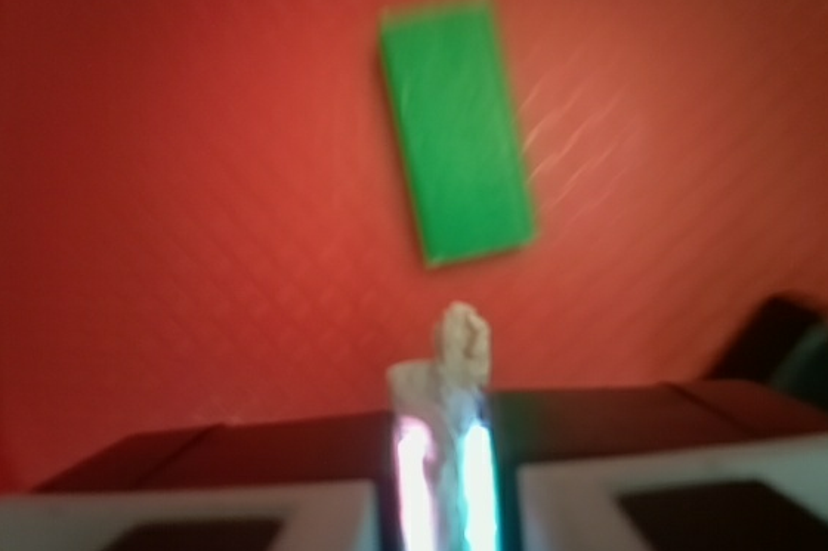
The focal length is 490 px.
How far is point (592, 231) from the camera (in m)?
0.144
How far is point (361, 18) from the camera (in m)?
0.137
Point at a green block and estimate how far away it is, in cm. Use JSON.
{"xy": [453, 132], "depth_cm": 12.7}
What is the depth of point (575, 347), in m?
0.146
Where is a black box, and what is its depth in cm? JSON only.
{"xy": [809, 359], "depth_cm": 12.2}
